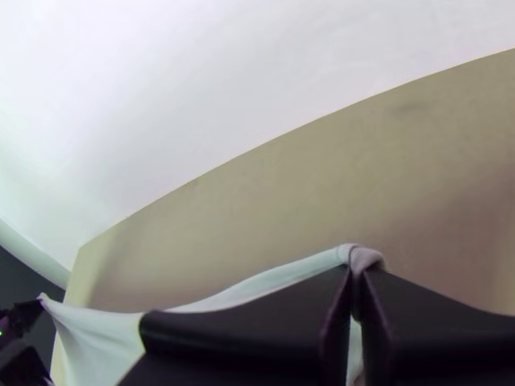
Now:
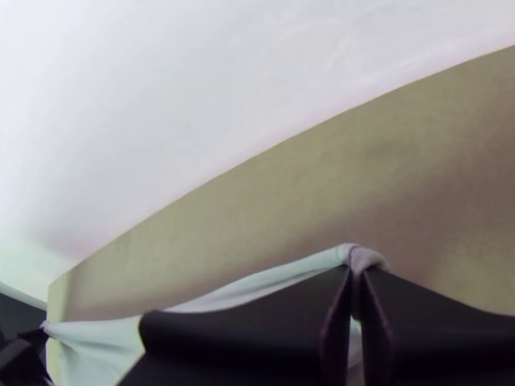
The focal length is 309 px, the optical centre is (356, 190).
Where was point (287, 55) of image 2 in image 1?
[355, 52]
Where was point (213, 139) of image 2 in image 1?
[294, 104]
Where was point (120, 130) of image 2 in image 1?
[226, 87]
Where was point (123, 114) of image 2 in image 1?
[232, 75]
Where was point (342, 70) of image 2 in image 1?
[388, 66]
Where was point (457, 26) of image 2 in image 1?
[459, 43]
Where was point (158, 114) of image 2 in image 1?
[259, 79]
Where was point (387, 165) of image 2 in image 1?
[412, 114]
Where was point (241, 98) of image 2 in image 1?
[321, 76]
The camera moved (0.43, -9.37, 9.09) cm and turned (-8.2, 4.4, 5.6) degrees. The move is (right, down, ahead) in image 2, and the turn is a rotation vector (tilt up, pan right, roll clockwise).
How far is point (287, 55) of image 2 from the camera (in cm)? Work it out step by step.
Match in image 1: (355, 52)
Lens distortion: too large to triangulate
Depth ≈ 17.2 cm
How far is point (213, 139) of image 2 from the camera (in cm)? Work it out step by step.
Match in image 1: (294, 104)
Lens distortion: too large to triangulate
Depth ≈ 21.5 cm
